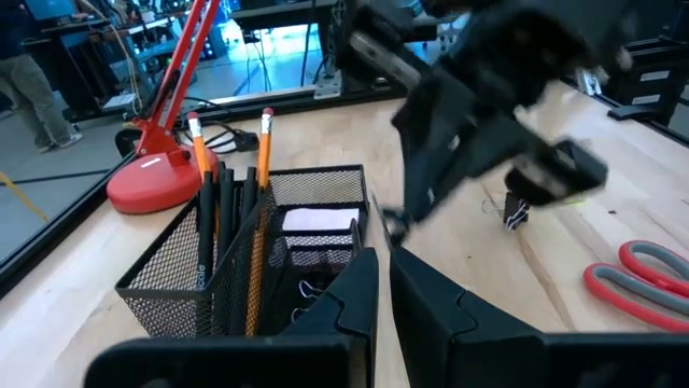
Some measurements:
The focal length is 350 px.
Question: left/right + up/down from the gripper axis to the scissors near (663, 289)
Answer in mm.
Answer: 199mm right and 80mm down

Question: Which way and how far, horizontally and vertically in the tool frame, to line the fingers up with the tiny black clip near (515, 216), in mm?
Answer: 136mm right and 64mm down

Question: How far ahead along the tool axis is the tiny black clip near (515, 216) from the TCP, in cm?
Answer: Roughly 18.5cm

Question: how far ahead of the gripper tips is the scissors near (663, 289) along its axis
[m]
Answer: Roughly 0.099m

